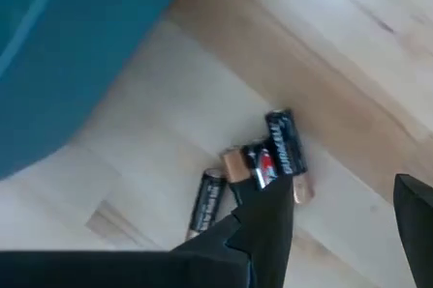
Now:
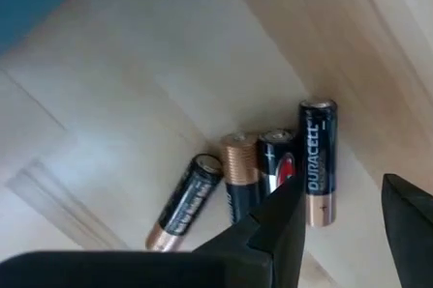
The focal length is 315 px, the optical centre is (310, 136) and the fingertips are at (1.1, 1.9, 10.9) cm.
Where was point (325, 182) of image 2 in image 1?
[296, 165]
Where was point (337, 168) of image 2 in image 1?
[304, 154]
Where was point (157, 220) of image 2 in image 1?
[189, 224]
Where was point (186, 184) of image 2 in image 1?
[201, 190]
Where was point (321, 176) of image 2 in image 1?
[291, 161]
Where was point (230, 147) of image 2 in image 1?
[225, 156]
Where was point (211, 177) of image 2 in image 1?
[218, 180]
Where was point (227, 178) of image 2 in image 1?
[228, 179]
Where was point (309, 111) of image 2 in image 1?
[271, 118]
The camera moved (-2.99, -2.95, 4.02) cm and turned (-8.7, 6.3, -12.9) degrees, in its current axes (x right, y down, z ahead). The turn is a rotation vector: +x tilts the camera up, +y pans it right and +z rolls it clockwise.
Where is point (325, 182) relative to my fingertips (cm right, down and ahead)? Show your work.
Same point in image 1: (296, 165)
Lens distortion: small
With the camera's turn undone = (296, 165) rotated by (8.7, -6.3, 12.9) degrees = (260, 110)
Parallax in y = 110 − 182 = -72 px
Pixels from centre = 110 − 136 = -26 px
Depth = (focal length × move down − pixels from centre × move ahead) ÷ parallax = (315 × (-2.95) − (-26) × 4.02) ÷ (-72) = (-929.25 − (-104.52)) ÷ (-72) = -824.73 ÷ (-72) = 11.5 cm
Right of the camera = (x − centre x) × depth ÷ focal length = (325 − 310) × 11.5 ÷ 315 = 0.5 cm
Down from the camera = (y − centre y) × depth ÷ focal length = (182 − 136) × 11.5 ÷ 315 = 1.7 cm
From the fingertips = (right, down, depth) − fingertips = (0.5, 1.7, 11.5) − (1.1, 1.9, 10.9) = (-0.6, -0.2, 0.6) cm
If I closed now, would that point be between the fingertips? maybe
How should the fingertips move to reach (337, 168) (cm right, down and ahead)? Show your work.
Same point in image 1: (304, 154)
Lens distortion: small
With the camera's turn undone = (304, 154) rotated by (8.7, -6.3, 12.9) degrees = (271, 101)
Parallax in y = 101 − 168 = -67 px
Pixels from centre = 101 − 136 = -35 px
Depth = (focal length × move down − pixels from centre × move ahead) ÷ parallax = (315 × (-2.95) − (-35) × 4.02) ÷ (-67) = (-929.25 − (-140.7)) ÷ (-67) = -788.55 ÷ (-67) = 11.8 cm
Right of the camera = (x − centre x) × depth ÷ focal length = (337 − 310) × 11.8 ÷ 315 = 1.0 cm
Down from the camera = (y − centre y) × depth ÷ focal length = (168 − 136) × 11.8 ÷ 315 = 1.2 cm
From the fingertips = (right, down, depth) − fingertips = (1.0, 1.2, 11.8) − (1.1, 1.9, 10.9) = (-0.1, -0.7, 0.9) cm
If I closed now, would that point be between the fingertips? maybe
